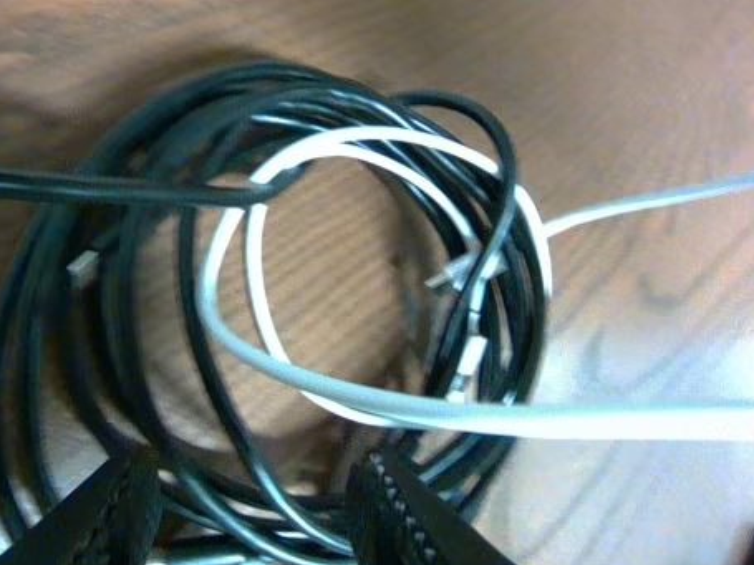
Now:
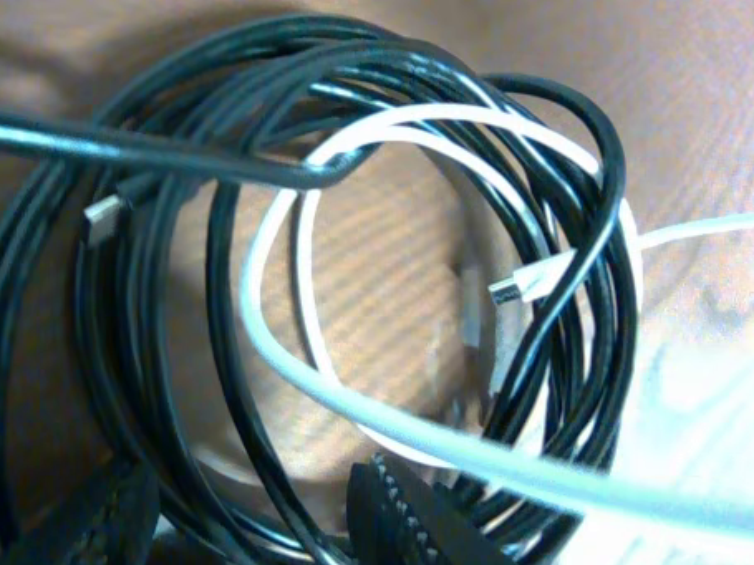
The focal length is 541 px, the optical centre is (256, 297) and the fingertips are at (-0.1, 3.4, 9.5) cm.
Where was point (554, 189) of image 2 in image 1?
[467, 191]
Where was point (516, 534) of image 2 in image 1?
[448, 480]
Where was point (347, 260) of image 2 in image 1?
[312, 263]
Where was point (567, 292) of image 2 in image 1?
[480, 277]
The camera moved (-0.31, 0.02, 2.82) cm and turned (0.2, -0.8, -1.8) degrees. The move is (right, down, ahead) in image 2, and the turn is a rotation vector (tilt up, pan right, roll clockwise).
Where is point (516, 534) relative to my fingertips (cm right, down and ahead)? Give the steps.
Match in image 1: (448, 480)
Lens distortion: small
With the camera's turn undone = (448, 480) rotated by (-0.2, 0.8, 1.8) degrees = (451, 489)
Parallax in x = 451 − 516 = -65 px
Pixels from centre = 451 − 256 = 195 px
Depth = (focal length × move right − pixels from centre × move ahead) / parallax = (541 × (-0.31) − 195 × 2.82) / (-65) = (-167.71 − 549.9) / (-65) = -717.61 / (-65) = 11.0 cm
Right of the camera = (x − centre x) × depth / focal length = (516 − 256) × 11.0 / 541 = 5.3 cm
Down from the camera = (y − centre y) × depth / focal length = (534 − 297) × 11.0 / 541 = 4.8 cm
From the fingertips = (right, down, depth) − fingertips = (5.3, 4.8, 11.0) − (-0.1, 3.4, 9.5) = (5.4, 1.4, 1.5) cm
Between the fingers? no
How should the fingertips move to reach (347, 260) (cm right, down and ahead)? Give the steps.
Match in image 1: (312, 263)
Lens distortion: small
With the camera's turn undone = (312, 263) rotated by (-0.2, 0.8, 1.8) degrees = (321, 267)
Parallax in x = 321 − 347 = -26 px
Pixels from centre = 321 − 256 = 65 px
Depth = (focal length × move right − pixels from centre × move ahead) / parallax = (541 × (-0.31) − 65 × 2.82) / (-26) = (-167.71 − 183.3) / (-26) = -351.01 / (-26) = 13.5 cm
Right of the camera = (x − centre x) × depth / focal length = (347 − 256) × 13.5 / 541 = 2.3 cm
Down from the camera = (y − centre y) × depth / focal length = (260 − 297) × 13.5 / 541 = -0.9 cm
From the fingertips = (right, down, depth) − fingertips = (2.3, -0.9, 13.5) − (-0.1, 3.4, 9.5) = (2.4, -4.3, 4.0) cm
Between the fingers? no
